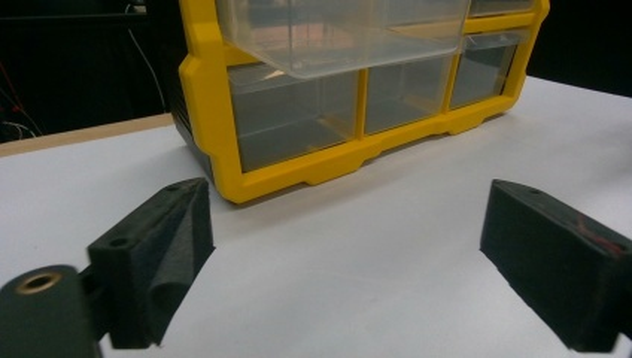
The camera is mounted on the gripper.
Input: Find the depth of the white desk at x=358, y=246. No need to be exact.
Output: I'd say 22 cm.
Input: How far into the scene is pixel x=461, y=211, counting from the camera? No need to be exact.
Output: I'd say 25 cm.
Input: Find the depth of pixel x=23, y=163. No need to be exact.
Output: Estimated at 31 cm.
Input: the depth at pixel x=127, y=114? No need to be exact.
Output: It's roughly 150 cm from the lens.
